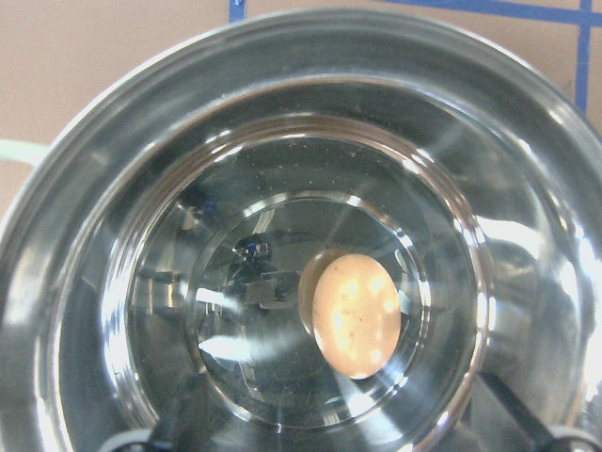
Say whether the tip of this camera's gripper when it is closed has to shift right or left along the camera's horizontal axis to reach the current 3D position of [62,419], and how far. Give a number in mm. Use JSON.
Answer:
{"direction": "left", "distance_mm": 92}

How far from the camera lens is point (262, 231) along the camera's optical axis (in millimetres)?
236

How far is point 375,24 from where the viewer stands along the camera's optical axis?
136 mm

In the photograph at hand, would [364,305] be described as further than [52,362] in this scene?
Yes

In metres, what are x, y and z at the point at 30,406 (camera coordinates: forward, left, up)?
(0.135, 0.086, -0.056)

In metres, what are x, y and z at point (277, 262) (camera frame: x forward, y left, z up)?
(0.238, 0.015, -0.020)

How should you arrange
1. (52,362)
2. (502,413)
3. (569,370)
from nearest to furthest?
(502,413)
(52,362)
(569,370)

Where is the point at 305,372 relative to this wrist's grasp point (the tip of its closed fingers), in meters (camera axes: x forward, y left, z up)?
(0.081, 0.012, -0.023)

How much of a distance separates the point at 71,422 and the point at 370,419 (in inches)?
6.25

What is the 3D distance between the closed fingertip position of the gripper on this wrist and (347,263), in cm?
7.0

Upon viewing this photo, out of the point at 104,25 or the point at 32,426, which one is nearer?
the point at 32,426

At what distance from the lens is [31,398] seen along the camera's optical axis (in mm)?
135

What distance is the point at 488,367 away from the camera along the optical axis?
220 mm

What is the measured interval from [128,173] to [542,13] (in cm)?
28.3

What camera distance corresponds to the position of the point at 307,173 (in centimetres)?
22.7

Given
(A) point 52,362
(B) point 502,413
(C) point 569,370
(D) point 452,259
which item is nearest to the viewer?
(B) point 502,413

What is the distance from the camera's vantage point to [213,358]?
23.5 cm

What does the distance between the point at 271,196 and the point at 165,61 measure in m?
0.109

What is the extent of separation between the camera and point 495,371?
0.217 metres

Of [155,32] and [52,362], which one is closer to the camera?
[52,362]

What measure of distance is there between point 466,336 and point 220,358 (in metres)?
0.132

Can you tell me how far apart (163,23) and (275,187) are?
0.115m

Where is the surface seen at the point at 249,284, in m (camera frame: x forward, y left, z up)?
(0.237, 0.030, -0.033)

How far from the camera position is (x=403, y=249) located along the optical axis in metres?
0.245

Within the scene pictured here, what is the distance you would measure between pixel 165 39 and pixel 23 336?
0.179m

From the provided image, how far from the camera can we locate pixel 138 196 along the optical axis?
0.543ft

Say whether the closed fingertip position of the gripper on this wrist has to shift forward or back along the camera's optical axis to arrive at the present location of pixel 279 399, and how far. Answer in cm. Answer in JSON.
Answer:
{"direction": "forward", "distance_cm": 8.0}
